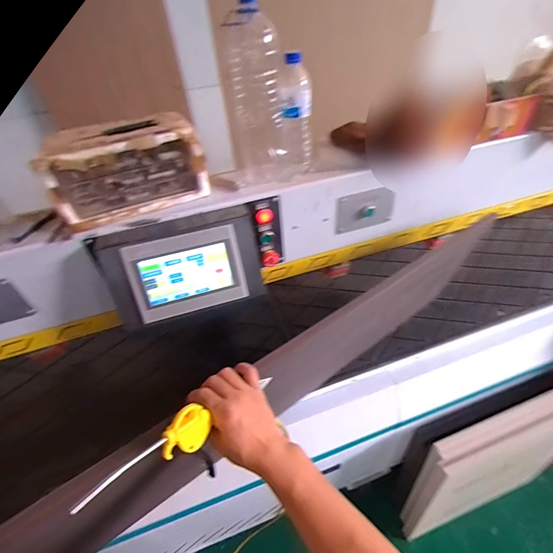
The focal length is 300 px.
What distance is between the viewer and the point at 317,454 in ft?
2.680

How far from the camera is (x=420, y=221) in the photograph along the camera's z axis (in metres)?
0.795

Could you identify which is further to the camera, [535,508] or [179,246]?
[535,508]

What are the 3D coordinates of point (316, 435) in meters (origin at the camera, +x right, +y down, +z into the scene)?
(0.105, 0.413, 0.793)

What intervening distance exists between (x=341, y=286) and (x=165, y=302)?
0.637m

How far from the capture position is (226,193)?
0.633 m

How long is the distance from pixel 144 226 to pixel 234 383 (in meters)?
0.358

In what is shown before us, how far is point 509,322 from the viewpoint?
91.1cm

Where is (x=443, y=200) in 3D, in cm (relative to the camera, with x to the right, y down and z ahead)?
(42.2, -19.3, 77.2)

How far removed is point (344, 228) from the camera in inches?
29.33

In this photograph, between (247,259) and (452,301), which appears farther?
(452,301)

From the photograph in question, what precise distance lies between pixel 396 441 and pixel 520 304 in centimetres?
57.1

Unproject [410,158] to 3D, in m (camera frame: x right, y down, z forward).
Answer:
(0.321, -0.282, 0.729)

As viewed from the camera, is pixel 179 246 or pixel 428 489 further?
pixel 428 489

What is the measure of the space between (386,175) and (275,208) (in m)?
0.270

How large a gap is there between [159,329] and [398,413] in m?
0.686

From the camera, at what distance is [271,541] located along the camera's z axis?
3.704 feet

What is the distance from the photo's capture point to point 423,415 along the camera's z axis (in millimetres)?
898

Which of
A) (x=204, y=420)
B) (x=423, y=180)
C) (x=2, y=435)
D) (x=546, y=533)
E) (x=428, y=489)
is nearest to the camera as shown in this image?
(x=204, y=420)

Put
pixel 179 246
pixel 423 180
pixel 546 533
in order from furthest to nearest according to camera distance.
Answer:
pixel 546 533
pixel 423 180
pixel 179 246

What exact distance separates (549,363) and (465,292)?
0.343 metres

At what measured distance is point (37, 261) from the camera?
553 mm

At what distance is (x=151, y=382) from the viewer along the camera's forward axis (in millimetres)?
916
